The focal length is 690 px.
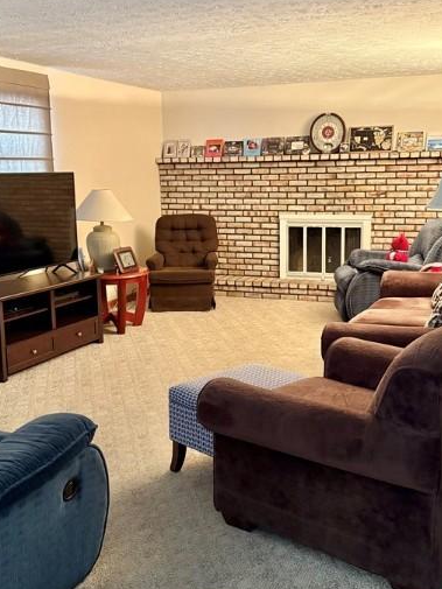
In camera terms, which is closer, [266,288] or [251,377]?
[251,377]

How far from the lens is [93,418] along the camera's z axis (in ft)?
12.7

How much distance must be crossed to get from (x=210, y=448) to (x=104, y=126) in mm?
4317

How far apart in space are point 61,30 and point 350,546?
135 inches

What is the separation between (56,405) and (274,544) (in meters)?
1.94

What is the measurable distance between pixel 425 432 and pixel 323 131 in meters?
5.35

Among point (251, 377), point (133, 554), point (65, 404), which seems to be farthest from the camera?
point (65, 404)

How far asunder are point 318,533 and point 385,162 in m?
5.04

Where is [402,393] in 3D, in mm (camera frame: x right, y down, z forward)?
(543, 296, 2065)

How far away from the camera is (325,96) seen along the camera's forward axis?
6903 mm

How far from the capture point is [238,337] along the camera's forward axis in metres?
5.65

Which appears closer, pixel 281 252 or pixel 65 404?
pixel 65 404

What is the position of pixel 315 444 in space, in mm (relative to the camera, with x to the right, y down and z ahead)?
(308, 490, 2264)

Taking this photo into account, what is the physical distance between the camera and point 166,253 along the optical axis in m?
6.99

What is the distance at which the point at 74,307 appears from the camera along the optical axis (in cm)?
552

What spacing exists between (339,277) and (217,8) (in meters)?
2.83

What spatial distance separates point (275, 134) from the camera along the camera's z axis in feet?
23.5

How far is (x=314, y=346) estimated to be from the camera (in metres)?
5.26

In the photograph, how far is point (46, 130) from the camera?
220 inches

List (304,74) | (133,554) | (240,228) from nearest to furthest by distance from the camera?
(133,554) < (304,74) < (240,228)

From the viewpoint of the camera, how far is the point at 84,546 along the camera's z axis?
2.28m

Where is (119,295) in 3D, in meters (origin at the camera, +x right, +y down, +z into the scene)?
(-0.84, 0.01, 5.78)

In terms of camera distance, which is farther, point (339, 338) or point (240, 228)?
point (240, 228)
